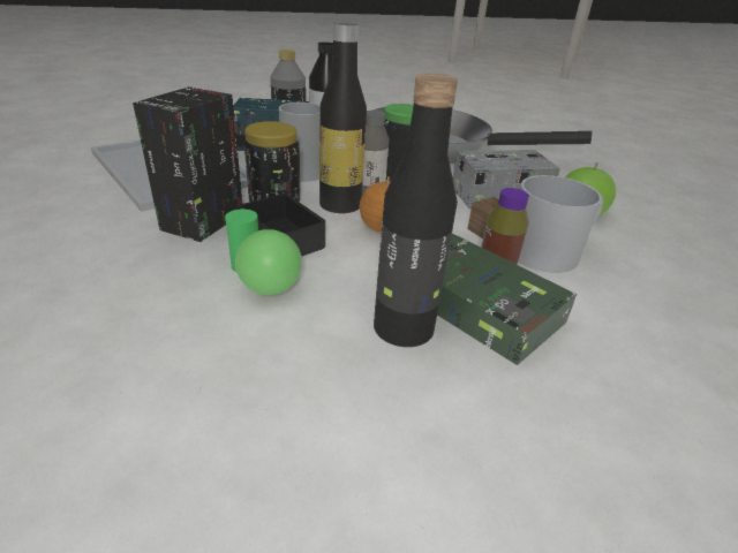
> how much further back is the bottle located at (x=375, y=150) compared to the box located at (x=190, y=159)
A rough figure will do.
16 centimeters
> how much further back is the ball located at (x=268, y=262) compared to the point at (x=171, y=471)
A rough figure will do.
13 centimeters
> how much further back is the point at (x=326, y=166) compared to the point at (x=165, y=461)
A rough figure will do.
30 centimeters
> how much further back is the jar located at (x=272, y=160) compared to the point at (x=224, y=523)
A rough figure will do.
31 centimeters
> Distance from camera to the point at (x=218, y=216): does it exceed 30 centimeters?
Yes
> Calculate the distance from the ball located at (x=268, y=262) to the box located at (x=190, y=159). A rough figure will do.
16 centimeters
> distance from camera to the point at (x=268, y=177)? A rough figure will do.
62 centimeters
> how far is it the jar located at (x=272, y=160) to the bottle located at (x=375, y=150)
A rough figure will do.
15 centimeters
